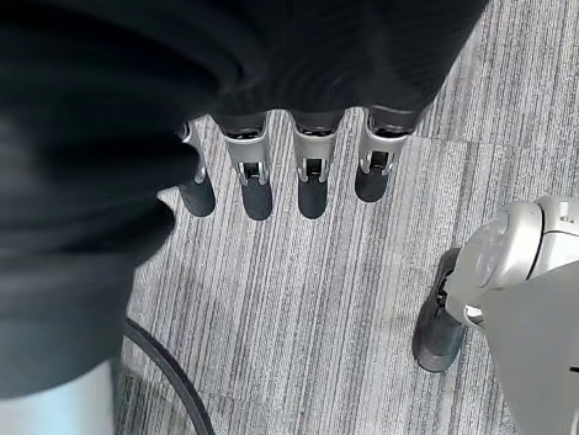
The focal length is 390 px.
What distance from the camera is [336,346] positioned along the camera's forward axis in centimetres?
61.5

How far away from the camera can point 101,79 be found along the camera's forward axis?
5.5cm

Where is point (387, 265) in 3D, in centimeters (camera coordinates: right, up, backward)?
(15.6, -7.7, -60.8)

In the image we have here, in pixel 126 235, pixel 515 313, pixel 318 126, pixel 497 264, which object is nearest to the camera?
pixel 126 235

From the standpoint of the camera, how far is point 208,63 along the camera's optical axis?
6.7 cm

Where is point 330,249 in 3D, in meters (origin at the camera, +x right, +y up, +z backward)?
(0.068, -0.053, -0.629)

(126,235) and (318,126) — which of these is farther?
(318,126)

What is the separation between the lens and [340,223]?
0.631 m

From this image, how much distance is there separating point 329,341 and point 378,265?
148mm

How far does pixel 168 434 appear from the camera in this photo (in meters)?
0.688

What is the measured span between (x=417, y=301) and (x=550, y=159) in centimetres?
31.1

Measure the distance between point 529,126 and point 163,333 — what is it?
28.07 inches

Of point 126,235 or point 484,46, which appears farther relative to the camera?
point 484,46

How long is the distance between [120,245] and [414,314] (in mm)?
588

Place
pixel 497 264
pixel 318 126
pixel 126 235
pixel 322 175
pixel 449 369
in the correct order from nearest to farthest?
pixel 126 235, pixel 318 126, pixel 322 175, pixel 497 264, pixel 449 369

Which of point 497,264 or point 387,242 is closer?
point 497,264

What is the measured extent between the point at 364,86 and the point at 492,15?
0.709 m

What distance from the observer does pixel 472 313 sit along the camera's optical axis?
0.967ft

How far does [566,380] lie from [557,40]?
0.661 meters

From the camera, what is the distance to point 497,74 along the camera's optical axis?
0.642 meters

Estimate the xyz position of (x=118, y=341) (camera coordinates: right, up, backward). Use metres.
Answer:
(-0.040, -0.029, -0.091)

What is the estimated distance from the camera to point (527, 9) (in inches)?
25.34

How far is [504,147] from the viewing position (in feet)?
2.060
